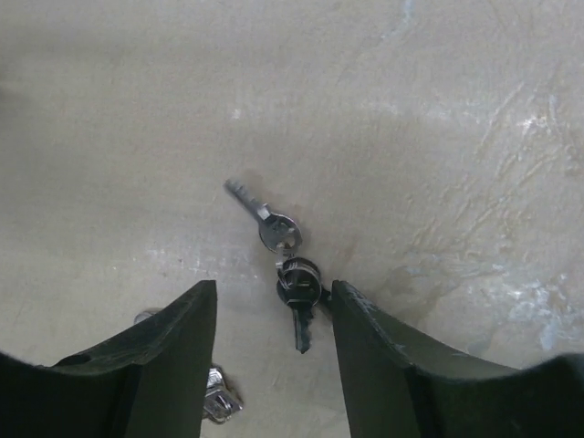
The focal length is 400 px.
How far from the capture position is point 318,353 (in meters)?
0.17

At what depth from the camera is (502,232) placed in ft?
0.49

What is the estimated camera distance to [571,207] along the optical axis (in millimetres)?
144

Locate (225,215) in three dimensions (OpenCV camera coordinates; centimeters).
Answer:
(-2.9, -0.1, 17.3)

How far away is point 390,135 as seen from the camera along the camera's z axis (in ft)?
0.50

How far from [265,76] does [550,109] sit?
10.4 centimetres

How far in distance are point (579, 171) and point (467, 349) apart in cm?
7.8

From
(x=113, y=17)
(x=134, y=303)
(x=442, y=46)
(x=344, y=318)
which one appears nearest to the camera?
(x=344, y=318)

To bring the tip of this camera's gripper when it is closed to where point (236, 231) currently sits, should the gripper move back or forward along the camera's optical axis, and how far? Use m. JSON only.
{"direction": "forward", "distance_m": 0.026}

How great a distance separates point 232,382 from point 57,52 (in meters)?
0.17

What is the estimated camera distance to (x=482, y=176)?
0.15 metres

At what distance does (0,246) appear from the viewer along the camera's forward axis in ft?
0.67

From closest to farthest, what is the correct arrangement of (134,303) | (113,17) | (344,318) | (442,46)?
1. (344,318)
2. (442,46)
3. (113,17)
4. (134,303)

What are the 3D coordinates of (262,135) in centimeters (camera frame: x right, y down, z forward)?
(-1.2, -3.4, 16.4)

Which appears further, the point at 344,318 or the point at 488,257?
the point at 488,257

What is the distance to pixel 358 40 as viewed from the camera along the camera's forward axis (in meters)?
0.15

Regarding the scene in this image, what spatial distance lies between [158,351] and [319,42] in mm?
126

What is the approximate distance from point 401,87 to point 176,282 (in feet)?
0.42

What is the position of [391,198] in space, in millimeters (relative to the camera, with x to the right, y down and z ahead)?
(39, -8, 157)

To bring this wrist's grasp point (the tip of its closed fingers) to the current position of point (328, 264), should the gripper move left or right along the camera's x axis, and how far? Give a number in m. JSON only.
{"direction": "right", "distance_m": 0.022}

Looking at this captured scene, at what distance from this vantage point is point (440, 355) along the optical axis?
80 mm

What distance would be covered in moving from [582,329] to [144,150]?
0.19 metres

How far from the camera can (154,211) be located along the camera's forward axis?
0.592 feet

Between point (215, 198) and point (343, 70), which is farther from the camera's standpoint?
point (215, 198)

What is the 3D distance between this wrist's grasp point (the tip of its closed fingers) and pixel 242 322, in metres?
0.04

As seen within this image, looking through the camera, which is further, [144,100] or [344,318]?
[144,100]

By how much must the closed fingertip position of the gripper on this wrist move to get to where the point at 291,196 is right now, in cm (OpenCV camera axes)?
(0.6, -3.7, 1.8)
